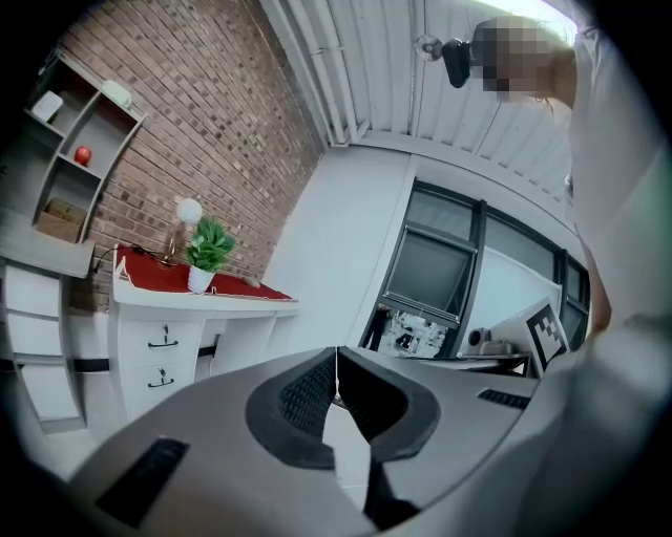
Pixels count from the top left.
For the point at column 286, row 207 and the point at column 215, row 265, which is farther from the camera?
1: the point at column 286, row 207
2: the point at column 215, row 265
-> 1
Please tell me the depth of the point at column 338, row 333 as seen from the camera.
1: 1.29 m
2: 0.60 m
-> 1
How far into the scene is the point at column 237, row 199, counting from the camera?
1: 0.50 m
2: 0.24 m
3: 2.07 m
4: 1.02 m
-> 4
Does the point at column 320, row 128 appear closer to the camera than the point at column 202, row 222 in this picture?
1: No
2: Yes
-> 1
